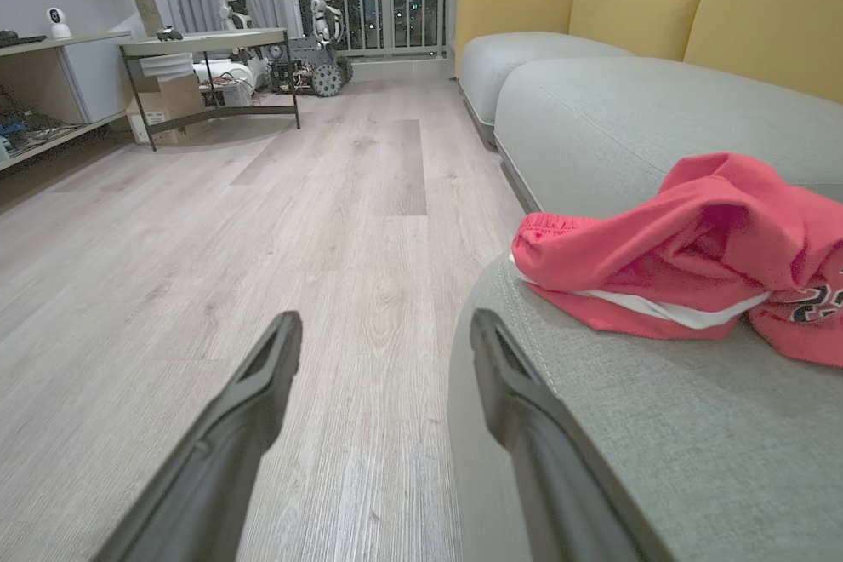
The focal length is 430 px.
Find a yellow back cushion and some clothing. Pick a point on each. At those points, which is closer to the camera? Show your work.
Yellow back cushion: pixel (811, 14), depth ≈ 92.0 cm
Clothing: pixel (736, 245), depth ≈ 23.2 cm
Compare the depths: 23.2 < 92.0
Answer: clothing
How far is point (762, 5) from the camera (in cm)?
107.6
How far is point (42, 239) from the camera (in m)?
1.309
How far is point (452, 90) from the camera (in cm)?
293.6
